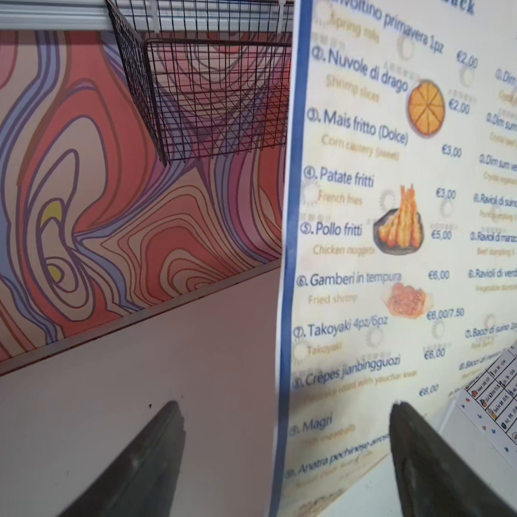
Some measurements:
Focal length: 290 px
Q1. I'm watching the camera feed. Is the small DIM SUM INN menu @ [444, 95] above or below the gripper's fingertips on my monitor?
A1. The small DIM SUM INN menu @ [444, 95] appears above the gripper's fingertips in the photo.

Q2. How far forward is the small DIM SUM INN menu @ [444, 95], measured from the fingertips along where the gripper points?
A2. Looks like 3.0 in.

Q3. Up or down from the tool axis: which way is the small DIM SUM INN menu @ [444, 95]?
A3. In the gripper frame, the vertical direction toward the small DIM SUM INN menu @ [444, 95] is up.

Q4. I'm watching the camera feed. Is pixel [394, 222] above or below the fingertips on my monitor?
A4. In the shot, pixel [394, 222] is above the fingertips.

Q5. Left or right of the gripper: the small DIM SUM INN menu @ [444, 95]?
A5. It's right for the small DIM SUM INN menu @ [444, 95].

